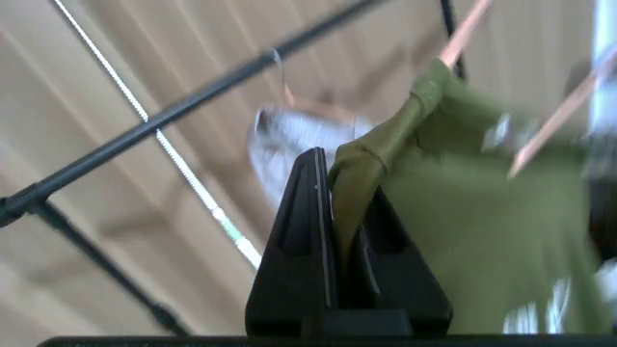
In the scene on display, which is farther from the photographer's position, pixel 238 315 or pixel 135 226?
pixel 238 315

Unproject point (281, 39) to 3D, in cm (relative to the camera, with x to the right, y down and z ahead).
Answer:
(-5.2, -30.2, 70.1)

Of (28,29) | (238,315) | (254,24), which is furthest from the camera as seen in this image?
(238,315)

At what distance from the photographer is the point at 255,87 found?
727 mm

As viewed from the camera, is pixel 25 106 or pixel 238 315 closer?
pixel 25 106

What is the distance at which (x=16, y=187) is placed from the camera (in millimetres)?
604

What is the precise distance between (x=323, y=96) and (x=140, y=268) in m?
0.604

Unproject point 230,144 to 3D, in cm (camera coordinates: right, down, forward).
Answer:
(-18.3, -7.3, 77.2)

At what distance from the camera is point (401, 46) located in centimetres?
79.7

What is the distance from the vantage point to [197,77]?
0.677 m

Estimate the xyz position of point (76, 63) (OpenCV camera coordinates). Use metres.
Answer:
(-0.416, -0.202, 0.567)

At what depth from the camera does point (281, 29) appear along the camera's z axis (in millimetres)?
695

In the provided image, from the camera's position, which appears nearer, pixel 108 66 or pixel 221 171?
pixel 108 66

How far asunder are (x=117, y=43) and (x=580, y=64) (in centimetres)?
127.1

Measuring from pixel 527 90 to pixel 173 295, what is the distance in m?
1.188

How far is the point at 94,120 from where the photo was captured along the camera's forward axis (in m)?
0.621

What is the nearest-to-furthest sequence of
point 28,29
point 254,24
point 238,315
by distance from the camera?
point 28,29 < point 254,24 < point 238,315

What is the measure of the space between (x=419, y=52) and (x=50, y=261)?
0.992 m

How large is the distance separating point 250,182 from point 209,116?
7.81 inches

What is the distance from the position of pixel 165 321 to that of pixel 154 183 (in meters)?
0.304

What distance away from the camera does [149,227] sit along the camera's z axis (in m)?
0.748

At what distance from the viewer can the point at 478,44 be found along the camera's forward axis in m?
0.859

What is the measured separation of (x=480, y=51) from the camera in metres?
0.868
